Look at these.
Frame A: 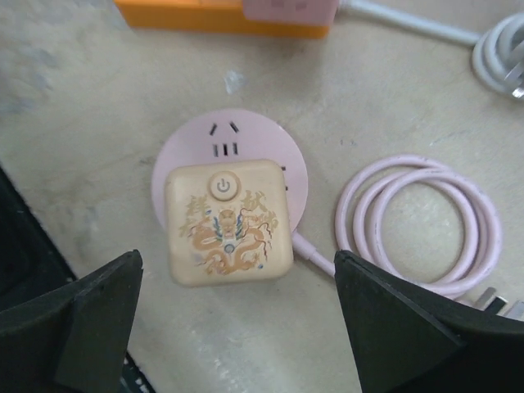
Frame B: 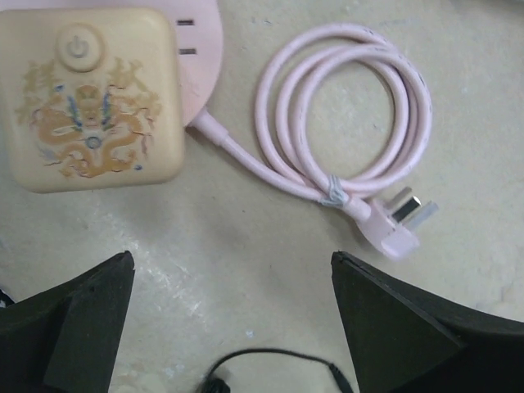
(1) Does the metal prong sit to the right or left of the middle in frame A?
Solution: right
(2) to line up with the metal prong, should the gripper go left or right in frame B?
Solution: right
